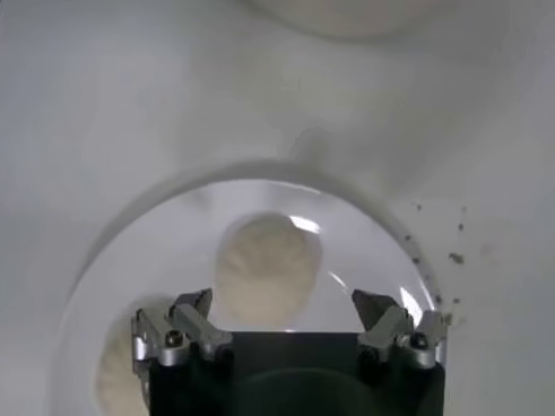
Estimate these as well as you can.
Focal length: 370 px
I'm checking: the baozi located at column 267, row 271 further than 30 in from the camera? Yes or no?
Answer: No
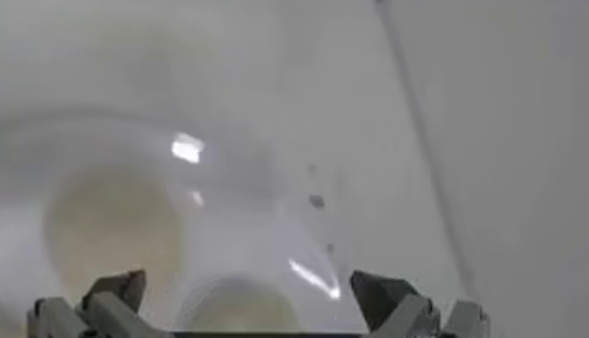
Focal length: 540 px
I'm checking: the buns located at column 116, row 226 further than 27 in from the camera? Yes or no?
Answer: No
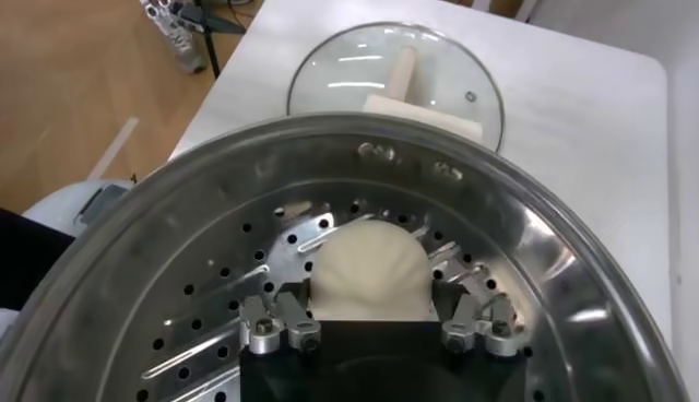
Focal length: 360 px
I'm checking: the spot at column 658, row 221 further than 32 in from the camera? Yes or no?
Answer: No
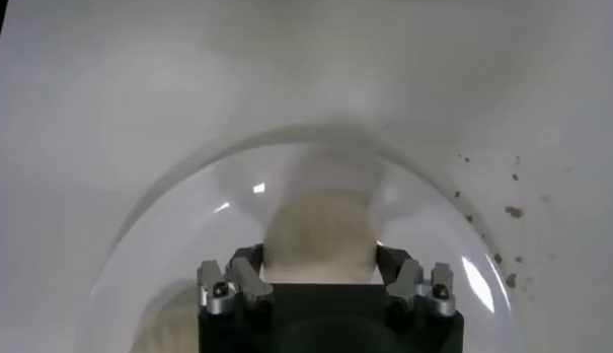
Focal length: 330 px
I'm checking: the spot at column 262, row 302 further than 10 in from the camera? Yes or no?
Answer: No
